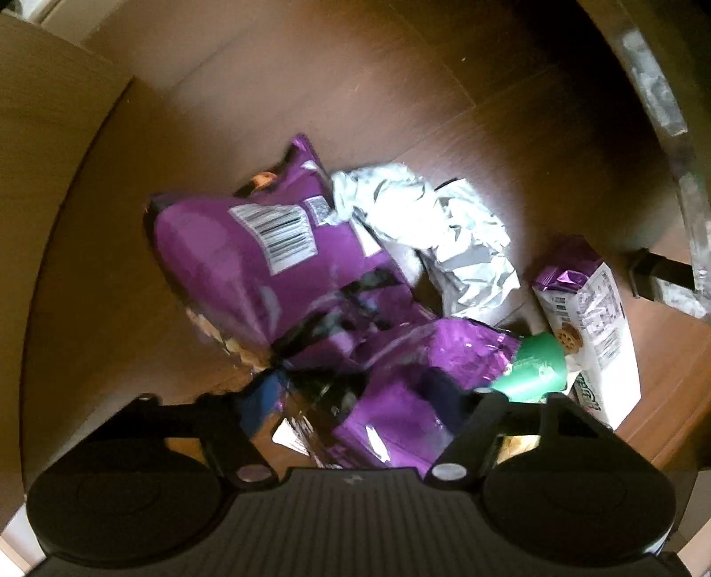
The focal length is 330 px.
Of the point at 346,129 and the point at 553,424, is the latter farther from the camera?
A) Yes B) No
B)
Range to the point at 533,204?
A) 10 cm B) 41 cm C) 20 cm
C)
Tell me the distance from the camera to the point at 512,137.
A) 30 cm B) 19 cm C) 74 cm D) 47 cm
B)
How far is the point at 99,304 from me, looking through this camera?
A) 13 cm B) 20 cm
B)
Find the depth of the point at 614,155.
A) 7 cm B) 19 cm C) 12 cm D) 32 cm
B)
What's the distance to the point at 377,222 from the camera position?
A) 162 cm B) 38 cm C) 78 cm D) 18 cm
D)
